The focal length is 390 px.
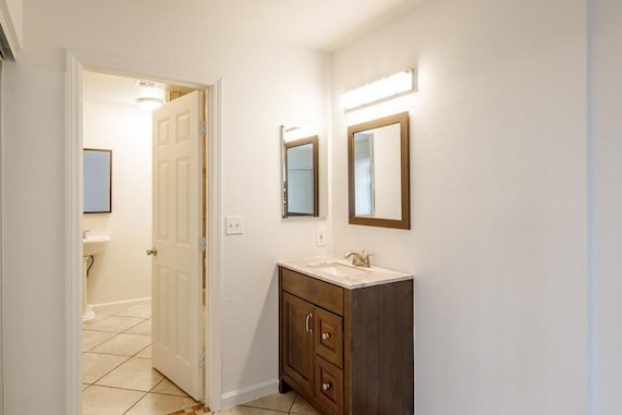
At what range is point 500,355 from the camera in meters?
1.76

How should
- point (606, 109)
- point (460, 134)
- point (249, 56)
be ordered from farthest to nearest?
point (249, 56), point (460, 134), point (606, 109)

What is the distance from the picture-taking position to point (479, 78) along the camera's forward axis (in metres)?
1.84

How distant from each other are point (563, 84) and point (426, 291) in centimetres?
118

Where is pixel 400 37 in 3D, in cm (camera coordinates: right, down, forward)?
(53, -101, 228)

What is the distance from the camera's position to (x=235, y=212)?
8.12ft

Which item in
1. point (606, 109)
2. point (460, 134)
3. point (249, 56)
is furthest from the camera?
point (249, 56)

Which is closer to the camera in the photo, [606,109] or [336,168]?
[606,109]

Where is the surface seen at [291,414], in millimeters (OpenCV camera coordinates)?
(-120, 1268, 2356)

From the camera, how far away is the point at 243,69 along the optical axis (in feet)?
8.20

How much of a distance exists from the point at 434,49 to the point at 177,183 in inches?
71.4

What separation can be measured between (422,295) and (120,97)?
12.0 feet

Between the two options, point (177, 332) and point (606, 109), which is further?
point (177, 332)

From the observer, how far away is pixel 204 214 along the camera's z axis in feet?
8.09

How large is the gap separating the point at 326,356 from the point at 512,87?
1.63 m

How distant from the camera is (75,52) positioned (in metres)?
1.98

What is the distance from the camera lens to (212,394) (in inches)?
94.8

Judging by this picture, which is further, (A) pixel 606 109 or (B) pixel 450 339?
(B) pixel 450 339

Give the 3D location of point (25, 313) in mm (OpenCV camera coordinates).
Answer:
(-1390, 515, 1880)

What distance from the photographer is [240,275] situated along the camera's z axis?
2.49 m

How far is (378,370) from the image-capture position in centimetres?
203

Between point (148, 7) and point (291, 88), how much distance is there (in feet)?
3.22

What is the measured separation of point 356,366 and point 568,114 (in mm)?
1472
